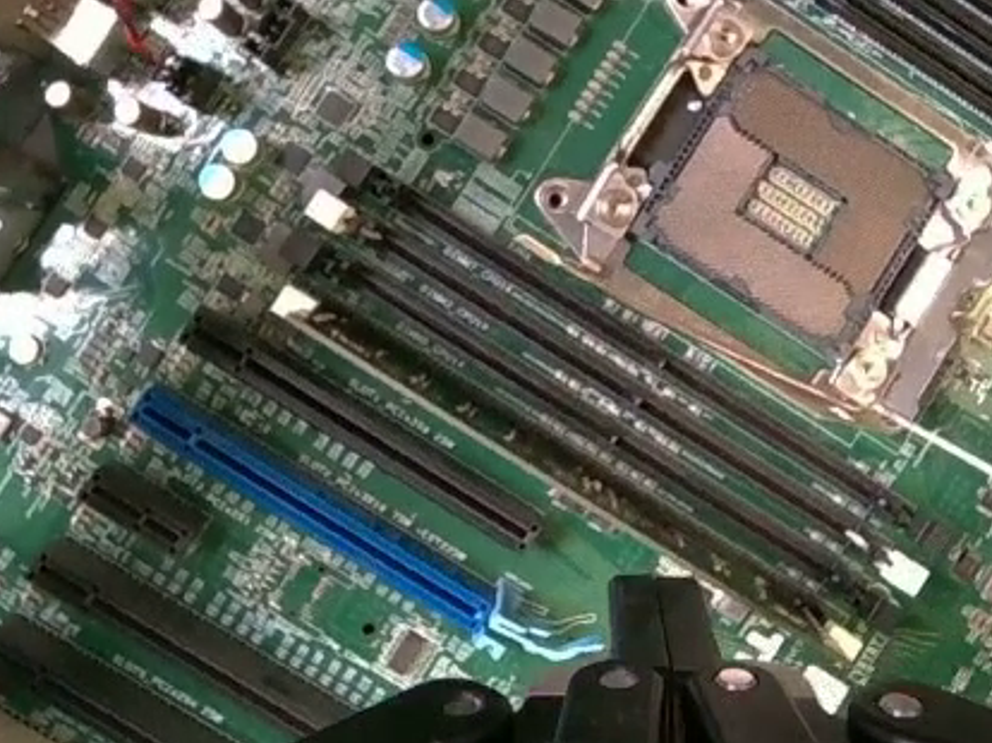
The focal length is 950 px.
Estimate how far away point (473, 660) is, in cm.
21.9
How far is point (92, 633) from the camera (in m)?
0.214
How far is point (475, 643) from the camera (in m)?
0.218
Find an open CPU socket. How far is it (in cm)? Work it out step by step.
Position in the image: (806, 212)
Edge pixels: (844, 415), (984, 137)
Apparent size = √((984 − 844)² + (415 − 137)²) = 311 px
True size ≈ 7.5 cm
Depth = focal length × true size ÷ apparent size = 950 × 7.5 ÷ 311 = 22.9 cm
